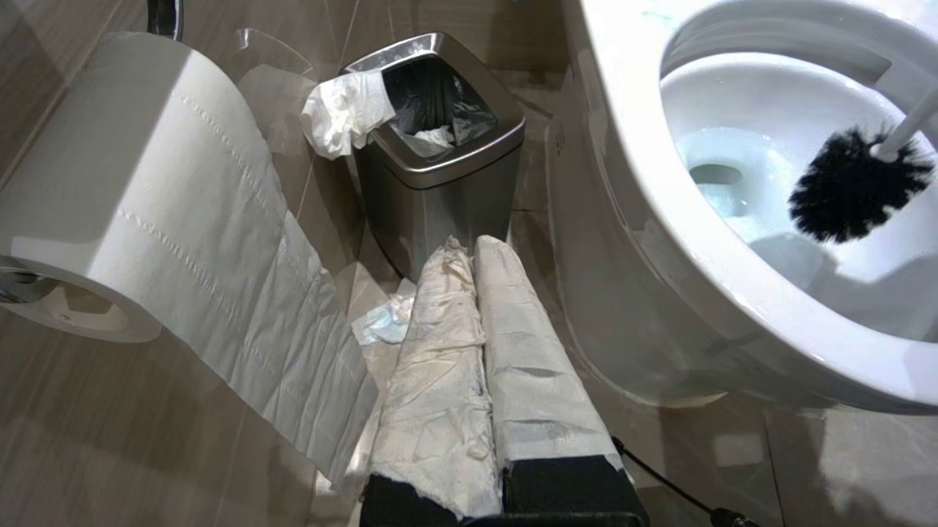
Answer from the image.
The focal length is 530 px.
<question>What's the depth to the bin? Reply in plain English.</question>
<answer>I'd estimate 63.4 centimeters.</answer>
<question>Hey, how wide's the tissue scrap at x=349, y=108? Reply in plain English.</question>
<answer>About 10.7 centimeters.</answer>
